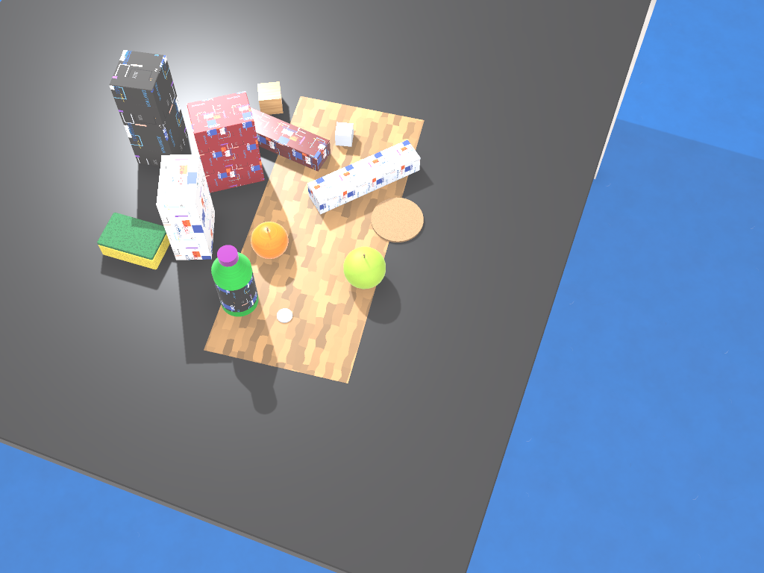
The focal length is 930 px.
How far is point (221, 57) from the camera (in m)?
1.737
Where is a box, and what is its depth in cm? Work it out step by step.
Pixel: (227, 141)
Edge pixels: (198, 148), (256, 134)
Apparent span = √((256 − 198)² + (148 − 134)²) = 60 px
Physical span ≈ 9.5 cm
Distance from the camera = focal length × physical span / apparent span = 930 × 9.5 / 60 = 147.2 cm
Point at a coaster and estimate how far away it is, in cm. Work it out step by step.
Pixel: (397, 219)
Edge pixels: (371, 220), (423, 220)
Apparent span = 423 − 371 = 52 px
Physical span ≈ 8.7 cm
Distance from the camera = focal length × physical span / apparent span = 930 × 8.7 / 52 = 155.6 cm
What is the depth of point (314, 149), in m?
1.583
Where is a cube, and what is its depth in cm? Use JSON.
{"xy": [344, 134], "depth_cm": 161.0}
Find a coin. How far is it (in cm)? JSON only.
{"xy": [284, 315], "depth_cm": 146.4}
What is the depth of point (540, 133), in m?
1.650
